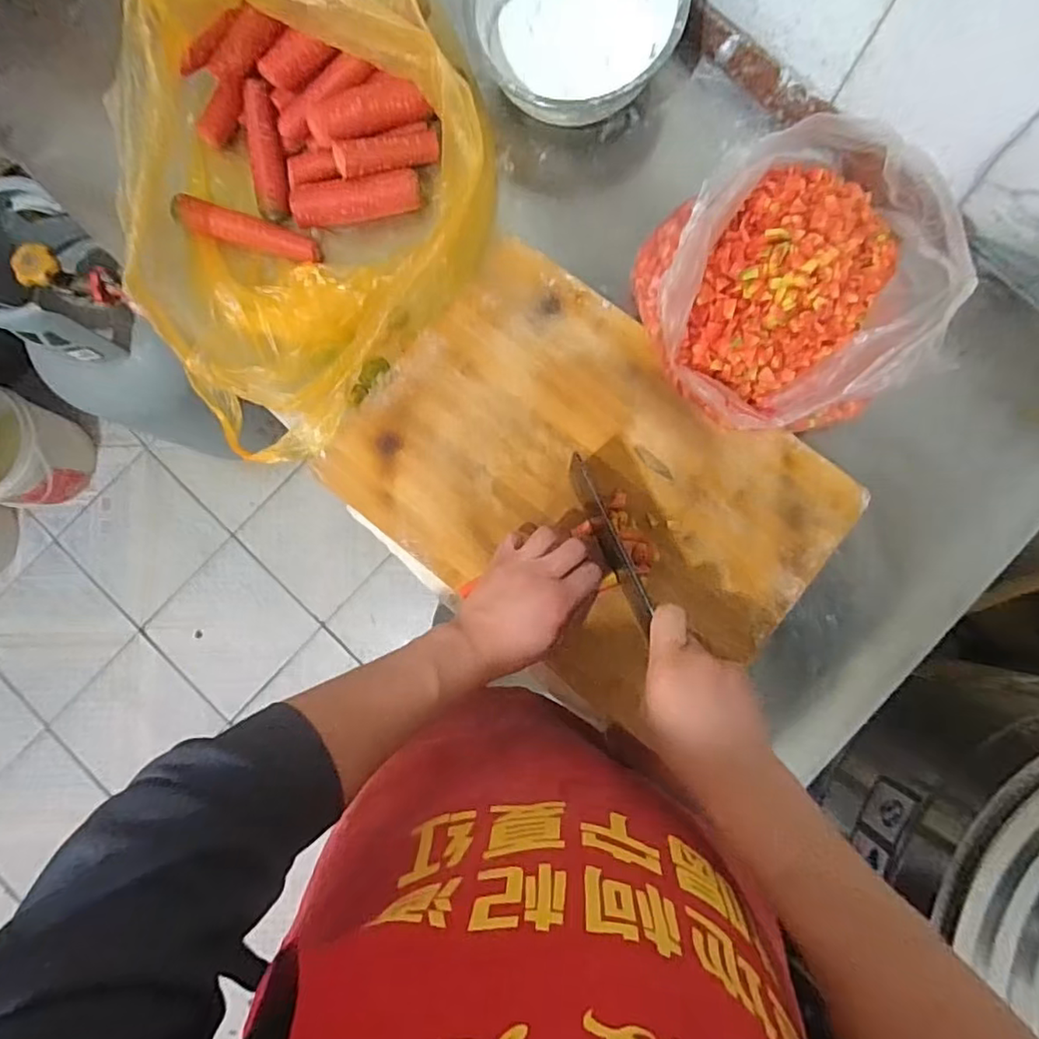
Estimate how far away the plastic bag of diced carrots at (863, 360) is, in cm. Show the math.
Edges: (658, 279), (977, 279)
Real span ≈ 27.3 cm
Span in the image = 977 − 658 = 319 px
Focal length ≈ 600 px
Depth = focal length × real span ÷ span in the image = 600 × 27.3 ÷ 319 = 51.3 cm
